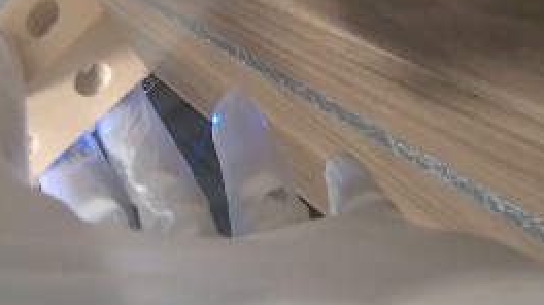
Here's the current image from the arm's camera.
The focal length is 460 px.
Out of the spot at (516, 122) and the spot at (524, 196), closest to the camera is the spot at (516, 122).
Out of the spot at (390, 104) and the spot at (235, 17), closest to the camera is the spot at (390, 104).
Out of the spot at (190, 102) and the spot at (505, 139), closest to the camera is the spot at (505, 139).
Along the camera's viewing axis, the spot at (303, 64) is 30.7 cm out.
